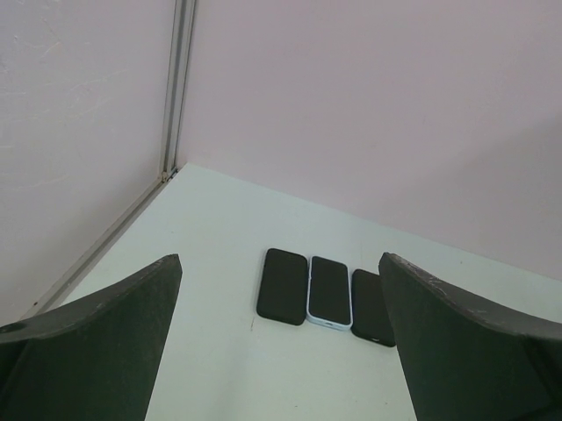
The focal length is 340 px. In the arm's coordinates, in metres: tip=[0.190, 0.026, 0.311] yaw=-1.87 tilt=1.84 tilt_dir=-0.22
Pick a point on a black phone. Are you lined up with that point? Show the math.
Black phone: pixel (282, 297)
Going straight down, the gripper lands: below the picture
Gap right in the picture ≈ 0.079 m
Gap up in the picture ≈ 0.250 m
Picture right, in the arm's axes = (cos(yaw), sin(yaw)) = (cos(-1.87), sin(-1.87)) = (-0.295, -0.956)
Picture up, in the arm's axes = (-sin(yaw), cos(yaw)) = (0.956, -0.295)
Move = gap right × picture right + gap up × picture up = 0.079 × (-0.295, -0.956) + 0.250 × (0.956, -0.295) = (0.216, -0.149) m
Target = tip + move = (0.190, 0.026) + (0.216, -0.149) = (0.406, -0.123) m
Length of the move = √(0.216² + (-0.149)²) = 0.262 m
Lined up (within 0.02 m)? 0.262 ≥ 0.02, so no
